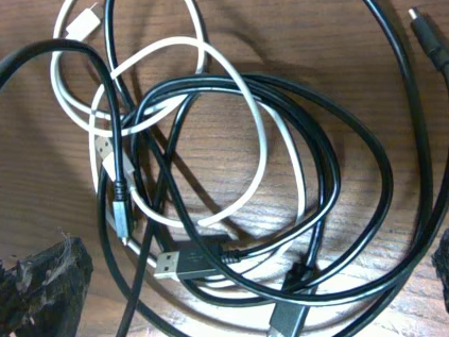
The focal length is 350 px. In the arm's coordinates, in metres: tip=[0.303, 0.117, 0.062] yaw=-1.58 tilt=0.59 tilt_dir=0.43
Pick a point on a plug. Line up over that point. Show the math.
Plug: pixel (290, 314)
Where the gripper would land: (293, 235)
Error right in the image: about -0.003 m
Error up in the image: about -0.036 m
Image right, in the arm's axes = (cos(yaw), sin(yaw)) = (cos(-1.58), sin(-1.58)) = (-0.009, -1.000)
Image up, in the arm's axes = (-sin(yaw), cos(yaw)) = (1.000, -0.009)
Move = error right * image right + error up * image up = -0.003 * (-0.009, -1.000) + (-0.036) * (1.000, -0.009) = (-0.036, 0.003) m
Goal = tip + move = (0.303, 0.117) + (-0.036, 0.003) = (0.267, 0.120) m
Distance to move = sqrt((-0.036)^2 + 0.003^2) = 0.036 m
Lined up before the move (within 0.02 m)? 0.036 >= 0.02, so no
